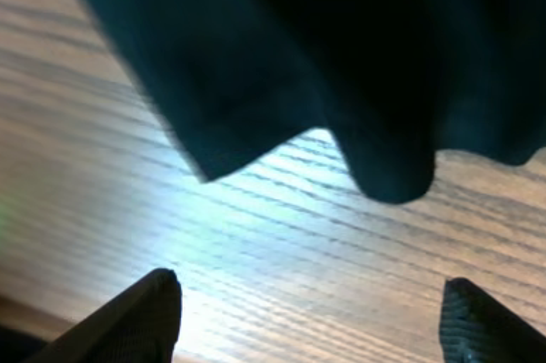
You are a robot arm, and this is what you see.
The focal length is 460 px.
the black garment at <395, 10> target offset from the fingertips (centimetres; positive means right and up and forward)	[2, 5, 3]
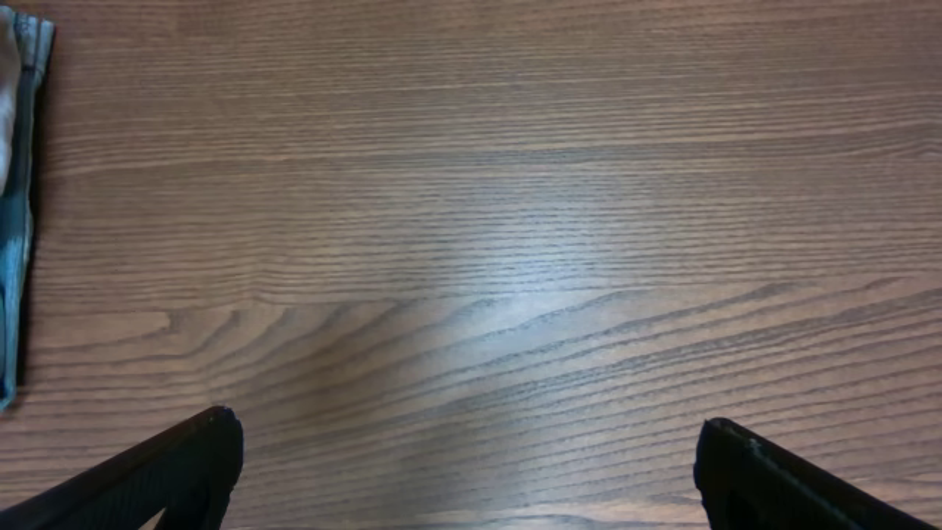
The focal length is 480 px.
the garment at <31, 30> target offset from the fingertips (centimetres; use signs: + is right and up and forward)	[-26, 7, 24]
